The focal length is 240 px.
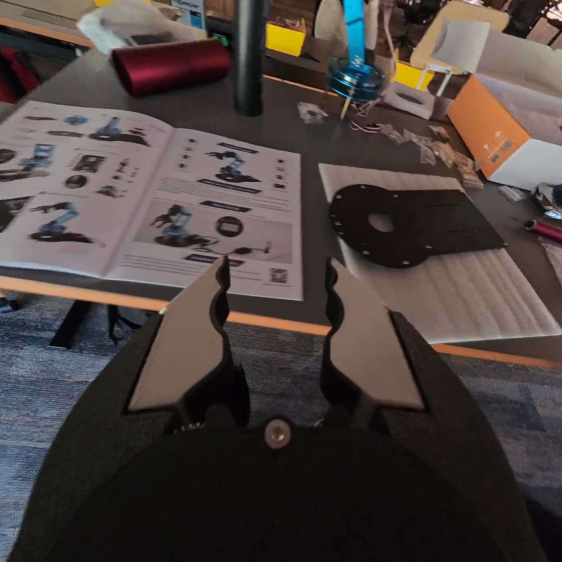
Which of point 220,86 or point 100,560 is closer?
point 100,560

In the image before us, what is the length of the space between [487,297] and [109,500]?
0.416 m

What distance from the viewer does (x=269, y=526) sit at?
40 millimetres

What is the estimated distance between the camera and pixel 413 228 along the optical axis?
35.0cm

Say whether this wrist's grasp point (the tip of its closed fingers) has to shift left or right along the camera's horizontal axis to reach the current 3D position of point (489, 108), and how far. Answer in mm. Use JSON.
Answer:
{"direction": "right", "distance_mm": 441}

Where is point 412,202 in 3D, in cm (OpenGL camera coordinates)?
(21.3, 12.6, -38.1)

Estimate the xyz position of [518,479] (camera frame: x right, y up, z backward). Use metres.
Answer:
(1.205, -1.006, -1.196)

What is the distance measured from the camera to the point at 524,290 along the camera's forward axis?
1.113 feet

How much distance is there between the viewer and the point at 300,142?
0.433 metres

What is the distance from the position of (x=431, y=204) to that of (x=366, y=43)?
925 millimetres

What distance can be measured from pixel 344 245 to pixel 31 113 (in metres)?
0.489

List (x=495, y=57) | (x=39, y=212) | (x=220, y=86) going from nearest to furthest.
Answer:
1. (x=39, y=212)
2. (x=220, y=86)
3. (x=495, y=57)

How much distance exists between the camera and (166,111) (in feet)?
1.328

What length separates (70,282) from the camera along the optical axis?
0.234 metres

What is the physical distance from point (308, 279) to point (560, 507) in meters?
1.970

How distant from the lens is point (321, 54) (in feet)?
4.682

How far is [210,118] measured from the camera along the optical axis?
0.420m

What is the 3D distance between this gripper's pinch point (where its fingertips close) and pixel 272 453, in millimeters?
115

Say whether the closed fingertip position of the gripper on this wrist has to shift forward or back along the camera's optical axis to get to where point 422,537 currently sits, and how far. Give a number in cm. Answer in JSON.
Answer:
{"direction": "back", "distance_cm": 11.4}

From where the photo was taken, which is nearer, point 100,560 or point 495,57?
point 100,560

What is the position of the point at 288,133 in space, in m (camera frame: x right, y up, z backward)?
(0.015, 0.278, -0.442)

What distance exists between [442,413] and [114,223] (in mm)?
329

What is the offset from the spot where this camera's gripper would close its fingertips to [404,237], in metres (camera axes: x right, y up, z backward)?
(0.176, 0.047, -0.184)

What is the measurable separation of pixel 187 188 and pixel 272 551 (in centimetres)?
35.5

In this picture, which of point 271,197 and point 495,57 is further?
point 495,57

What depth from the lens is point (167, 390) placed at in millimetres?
64

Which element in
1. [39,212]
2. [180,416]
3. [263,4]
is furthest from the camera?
[263,4]
